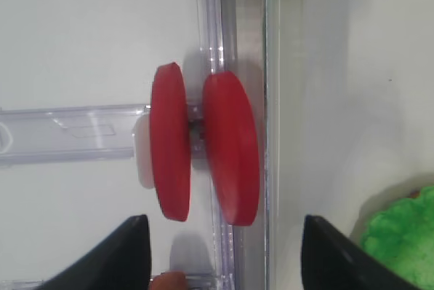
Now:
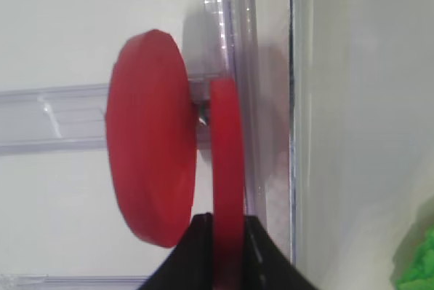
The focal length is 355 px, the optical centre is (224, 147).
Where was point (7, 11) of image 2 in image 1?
[39, 45]
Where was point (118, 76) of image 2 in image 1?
[154, 91]
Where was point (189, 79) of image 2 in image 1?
[187, 102]
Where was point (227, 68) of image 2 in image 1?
hidden
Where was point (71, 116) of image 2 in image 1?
[84, 131]
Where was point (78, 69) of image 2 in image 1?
[95, 93]
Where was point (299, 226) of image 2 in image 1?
[269, 224]
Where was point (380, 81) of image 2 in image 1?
[328, 107]
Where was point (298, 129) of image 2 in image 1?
[269, 143]
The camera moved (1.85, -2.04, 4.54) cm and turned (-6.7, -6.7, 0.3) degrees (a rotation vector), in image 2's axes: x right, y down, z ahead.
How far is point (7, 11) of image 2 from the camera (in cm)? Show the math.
In image 1: (39, 45)
Lens distortion: small
With the camera's turn undone = (39, 45) rotated by (6.7, 6.7, -0.3) degrees = (82, 6)
Disparity in x = 82 − 7 = 75 px
Pixels from centre = 82 − 224 = -142 px
Depth = (focal length × move right − pixels from centre × move ahead) ÷ disparity = (355 × 1.85 − (-142) × 4.54) ÷ 75 = (656.75 − (-644.68)) ÷ 75 = 1301.43 ÷ 75 = 17.4 cm
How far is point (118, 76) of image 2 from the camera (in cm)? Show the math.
In image 1: (154, 91)
Lens distortion: small
With the camera's turn undone = (154, 91) rotated by (6.7, 6.7, -0.3) degrees = (195, 49)
Disparity in x = 195 − 118 = 77 px
Pixels from centre = 195 − 224 = -29 px
Depth = (focal length × move right − pixels from centre × move ahead) ÷ disparity = (355 × 1.85 − (-29) × 4.54) ÷ 77 = (656.75 − (-131.66)) ÷ 77 = 788.41 ÷ 77 = 10.2 cm
